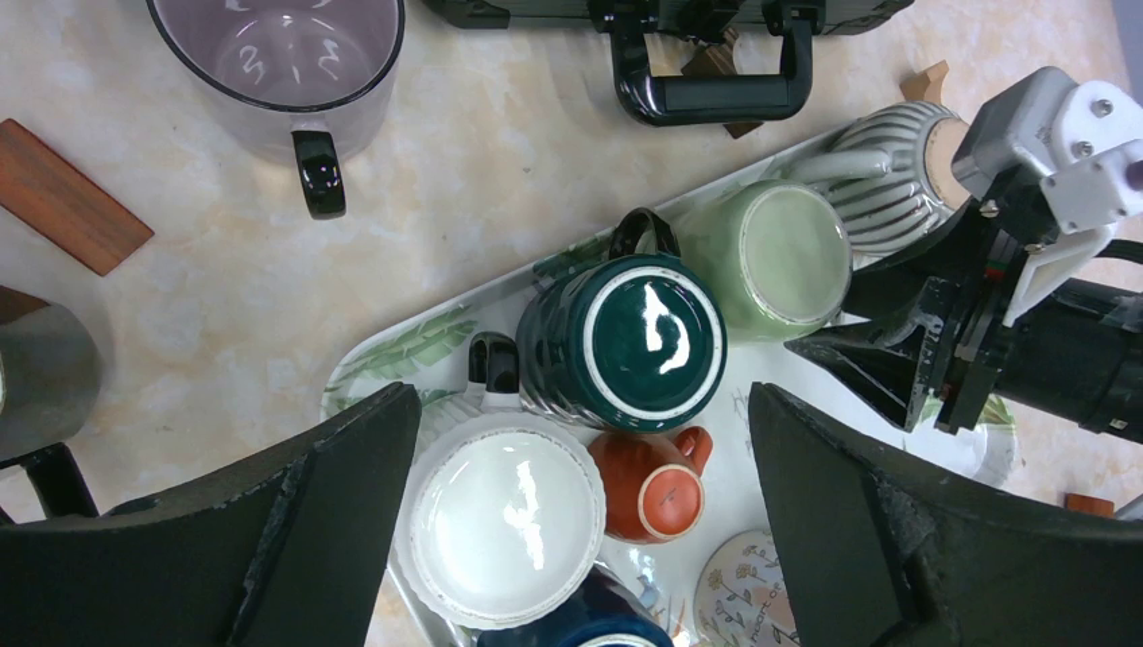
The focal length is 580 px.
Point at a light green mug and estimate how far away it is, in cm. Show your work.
Position in the image: (763, 241)
Edge pixels: (739, 191), (804, 333)
Size in the image = sqrt((804 - 739)**2 + (333 - 191)**2) = 156 px
Real size ~ 7.9 cm
Distance from the camera = focal length * real size / size in the image = 580 * 7.9 / 156 = 29.4 cm
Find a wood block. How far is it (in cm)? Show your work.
Position in the image: (49, 194)
Edge pixels: (36, 229), (81, 173)
Size in the image = sqrt((81 - 36)**2 + (229 - 173)**2) = 72 px
Real size ~ 3.0 cm
Distance from the camera = focal length * real size / size in the image = 580 * 3.0 / 72 = 24.2 cm
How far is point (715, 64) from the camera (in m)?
0.361
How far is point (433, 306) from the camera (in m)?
0.317
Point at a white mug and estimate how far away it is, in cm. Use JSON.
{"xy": [883, 178], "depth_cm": 35.4}
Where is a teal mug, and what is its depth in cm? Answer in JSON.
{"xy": [620, 333], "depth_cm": 25.7}
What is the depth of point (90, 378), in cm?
23.9
